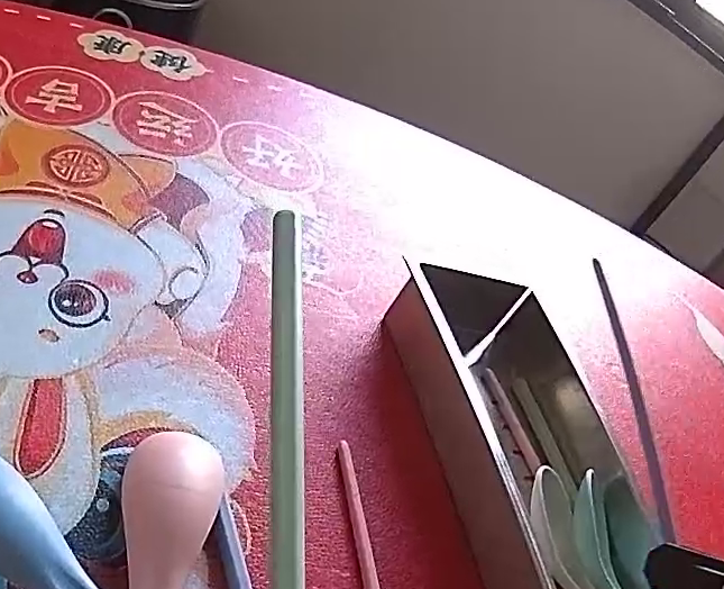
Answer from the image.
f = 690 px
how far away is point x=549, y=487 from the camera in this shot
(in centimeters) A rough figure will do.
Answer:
I'd estimate 31 cm.
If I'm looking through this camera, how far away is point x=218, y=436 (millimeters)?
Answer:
Estimated at 269 mm.
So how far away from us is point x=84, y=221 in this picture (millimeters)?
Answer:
I'd estimate 324 mm.
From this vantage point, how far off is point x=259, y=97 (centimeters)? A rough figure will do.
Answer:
About 51 cm.
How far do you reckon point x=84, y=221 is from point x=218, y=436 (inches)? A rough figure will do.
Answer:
About 5 in apart.
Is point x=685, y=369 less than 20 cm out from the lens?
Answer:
No
